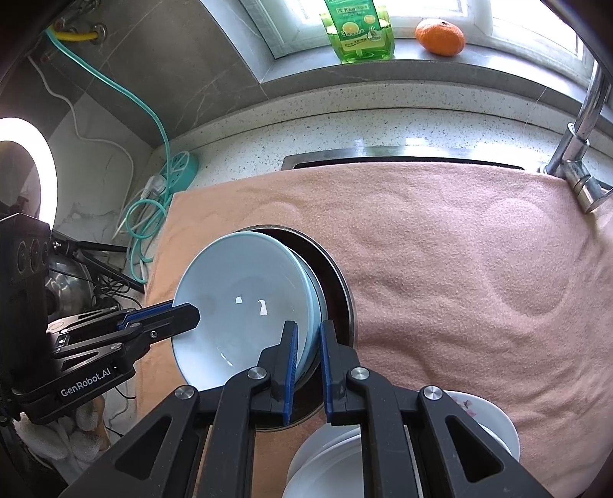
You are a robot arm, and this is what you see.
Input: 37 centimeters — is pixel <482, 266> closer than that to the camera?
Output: yes
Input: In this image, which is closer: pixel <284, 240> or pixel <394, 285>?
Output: pixel <284, 240>
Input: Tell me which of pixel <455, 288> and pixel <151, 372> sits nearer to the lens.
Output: pixel <455, 288>
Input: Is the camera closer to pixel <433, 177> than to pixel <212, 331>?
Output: no
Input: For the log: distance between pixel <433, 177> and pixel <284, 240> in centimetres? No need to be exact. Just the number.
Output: 17
